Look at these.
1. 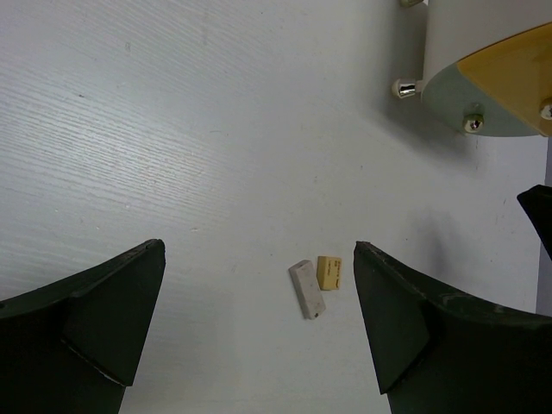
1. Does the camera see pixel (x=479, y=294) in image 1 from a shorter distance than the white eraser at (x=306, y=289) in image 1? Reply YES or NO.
NO.
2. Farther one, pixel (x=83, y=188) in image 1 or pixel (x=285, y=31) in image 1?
Pixel (x=285, y=31) in image 1.
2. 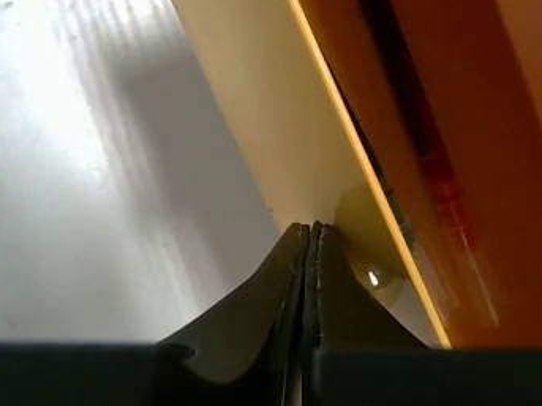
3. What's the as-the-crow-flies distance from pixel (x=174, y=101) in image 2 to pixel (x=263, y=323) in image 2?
20 cm.
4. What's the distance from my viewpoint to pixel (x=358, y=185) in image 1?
38 cm.
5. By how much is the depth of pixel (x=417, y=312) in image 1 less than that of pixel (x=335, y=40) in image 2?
11 cm.
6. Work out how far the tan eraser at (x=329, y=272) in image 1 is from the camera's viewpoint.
33 cm.
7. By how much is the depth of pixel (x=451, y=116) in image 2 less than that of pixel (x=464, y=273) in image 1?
29 cm.
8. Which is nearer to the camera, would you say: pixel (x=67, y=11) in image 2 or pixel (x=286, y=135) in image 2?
Pixel (x=286, y=135) in image 2.
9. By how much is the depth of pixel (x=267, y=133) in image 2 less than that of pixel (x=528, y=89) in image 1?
16 cm.
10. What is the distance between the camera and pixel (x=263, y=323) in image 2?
9 cm.
